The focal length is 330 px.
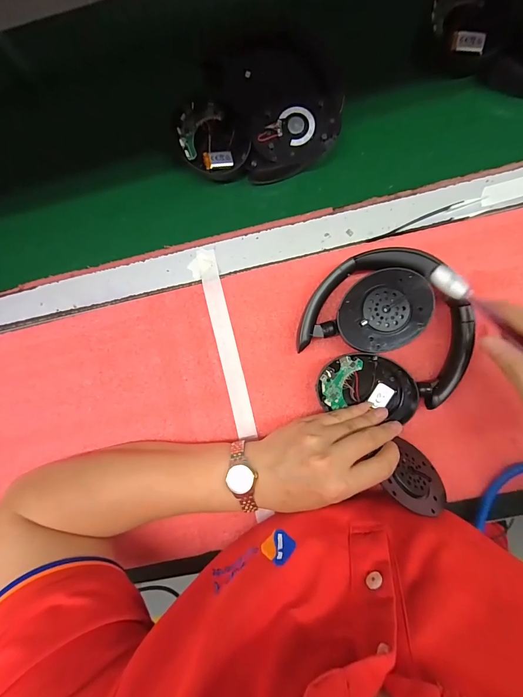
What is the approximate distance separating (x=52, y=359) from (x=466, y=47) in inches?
20.69

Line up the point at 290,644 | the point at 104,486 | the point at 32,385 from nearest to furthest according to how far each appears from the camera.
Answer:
the point at 290,644, the point at 104,486, the point at 32,385

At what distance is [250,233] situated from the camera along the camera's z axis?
350 mm

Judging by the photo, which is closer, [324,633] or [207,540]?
[324,633]

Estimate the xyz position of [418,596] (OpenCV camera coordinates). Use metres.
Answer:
(0.101, 0.159, 0.210)

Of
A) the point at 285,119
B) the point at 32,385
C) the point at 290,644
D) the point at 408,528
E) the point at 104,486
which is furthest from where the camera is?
the point at 32,385

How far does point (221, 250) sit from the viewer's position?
1.150ft

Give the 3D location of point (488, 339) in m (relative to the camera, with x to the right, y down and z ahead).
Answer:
(0.176, -0.007, 0.253)

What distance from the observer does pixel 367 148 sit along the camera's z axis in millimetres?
343

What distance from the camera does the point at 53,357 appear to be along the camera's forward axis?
347 mm

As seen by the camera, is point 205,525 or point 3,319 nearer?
point 205,525

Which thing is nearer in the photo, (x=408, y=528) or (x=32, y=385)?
(x=408, y=528)

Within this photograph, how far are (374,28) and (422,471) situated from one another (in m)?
0.433

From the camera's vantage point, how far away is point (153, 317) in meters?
0.344

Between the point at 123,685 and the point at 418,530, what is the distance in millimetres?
216

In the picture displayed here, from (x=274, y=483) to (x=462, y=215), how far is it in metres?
0.317

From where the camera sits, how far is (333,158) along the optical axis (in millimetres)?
344

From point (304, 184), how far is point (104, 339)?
10.65 inches

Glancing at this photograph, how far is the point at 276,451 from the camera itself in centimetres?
26.9

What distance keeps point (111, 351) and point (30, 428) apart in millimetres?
127

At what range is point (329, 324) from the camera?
31.3 centimetres

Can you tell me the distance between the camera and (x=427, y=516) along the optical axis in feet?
0.859

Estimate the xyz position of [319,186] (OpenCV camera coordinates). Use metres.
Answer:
(0.062, -0.174, 0.350)
